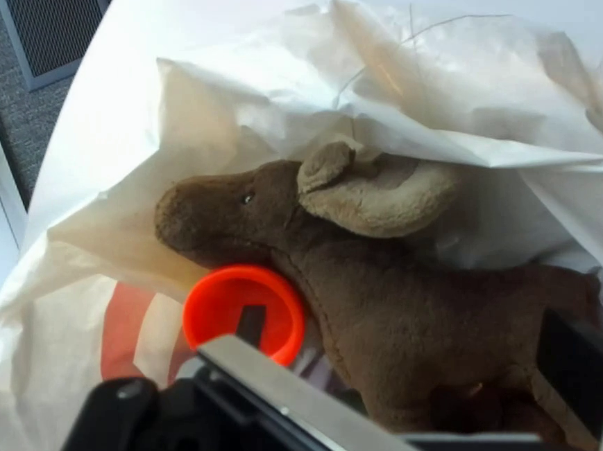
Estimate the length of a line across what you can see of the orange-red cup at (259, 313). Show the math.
Actual size ~ 5.0 cm
Edge pixels: (185, 300), (305, 321)
Size in pixels = sqrt((305 - 185)**2 + (321 - 300)**2) = 122 px
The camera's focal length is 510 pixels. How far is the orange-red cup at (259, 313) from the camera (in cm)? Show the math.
Distance = focal length * actual size / size in pixels = 510 * 5.0 / 122 = 20.9 cm
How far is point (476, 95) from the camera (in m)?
0.183
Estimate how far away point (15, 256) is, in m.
1.150
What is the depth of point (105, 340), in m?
0.268
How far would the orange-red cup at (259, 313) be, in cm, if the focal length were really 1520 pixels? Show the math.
Distance = focal length * actual size / size in pixels = 1520 * 5.0 / 122 = 62.3 cm
